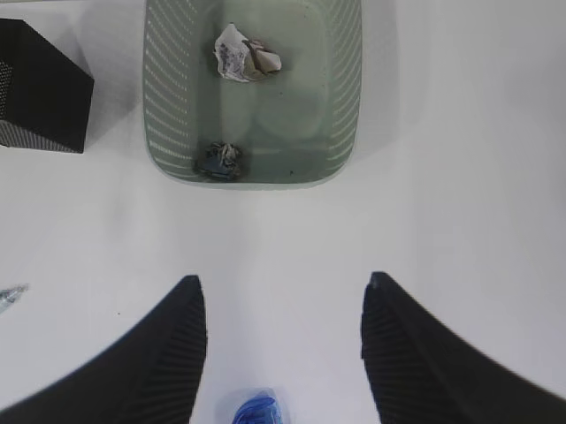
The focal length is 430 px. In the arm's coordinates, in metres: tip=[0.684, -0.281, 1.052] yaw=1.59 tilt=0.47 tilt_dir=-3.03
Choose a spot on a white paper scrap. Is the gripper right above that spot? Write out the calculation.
White paper scrap: pixel (246, 53)
Spot straight below the gripper: (289, 235)
Offset right in the picture ~ -0.036 m
Offset up in the picture ~ 0.158 m
Picture right, in the arm's axes = (cos(yaw), sin(yaw)) = (cos(1.59), sin(1.59)) = (-0.019, 1.000)
Picture up, in the arm's axes = (-sin(yaw), cos(yaw)) = (-1.000, -0.019)
Move = offset right * picture right + offset up * picture up = -0.036 * (-0.019, 1.000) + 0.158 * (-1.000, -0.019) = (-0.157, -0.039) m
Target = tip + move = (0.684, -0.281) + (-0.157, -0.039) = (0.527, -0.320) m
Distance to move = sqrt((-0.157)**2 + (-0.039)**2) = 0.162 m
Lined up (within 0.02 m)? 0.162 >= 0.02, so no
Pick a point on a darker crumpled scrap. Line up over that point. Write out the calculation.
Darker crumpled scrap: pixel (218, 161)
Spot straight below the gripper: (289, 235)
Offset right in the picture ~ -0.061 m
Offset up in the picture ~ 0.065 m
Picture right, in the arm's axes = (cos(yaw), sin(yaw)) = (cos(1.59), sin(1.59)) = (-0.019, 1.000)
Picture up, in the arm's axes = (-sin(yaw), cos(yaw)) = (-1.000, -0.019)
Move = offset right * picture right + offset up * picture up = -0.061 * (-0.019, 1.000) + 0.065 * (-1.000, -0.019) = (-0.064, -0.062) m
Target = tip + move = (0.684, -0.281) + (-0.064, -0.062) = (0.620, -0.343) m
Distance to move = sqrt((-0.064)**2 + (-0.062)**2) = 0.089 m
Lined up before the move (within 0.02 m)? 0.089 >= 0.02, so no
